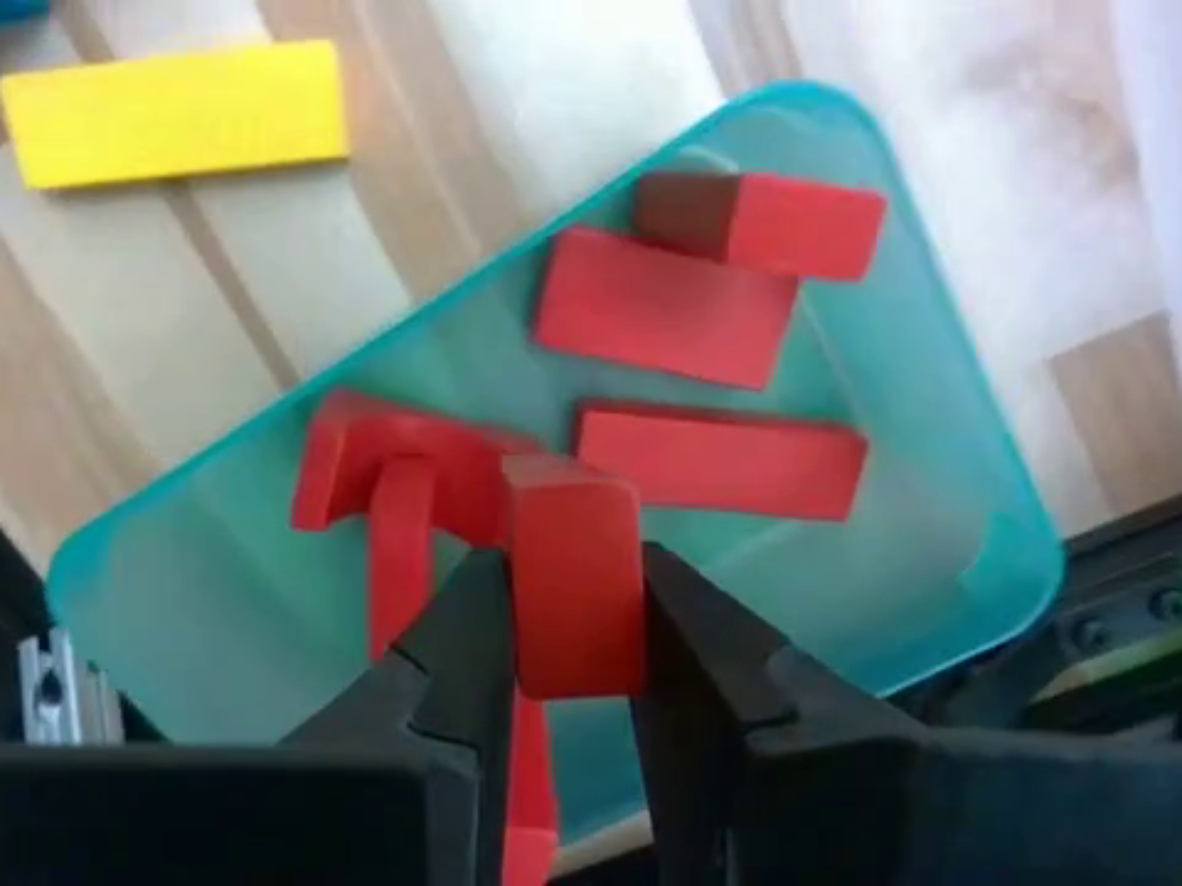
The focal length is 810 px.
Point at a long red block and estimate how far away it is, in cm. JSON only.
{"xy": [712, 458], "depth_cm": 20.8}
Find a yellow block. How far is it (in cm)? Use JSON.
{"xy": [235, 109], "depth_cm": 17.8}
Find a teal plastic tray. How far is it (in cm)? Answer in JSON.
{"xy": [208, 601], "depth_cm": 22.7}
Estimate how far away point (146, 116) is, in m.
0.18
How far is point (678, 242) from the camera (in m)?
0.16
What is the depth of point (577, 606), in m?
0.09
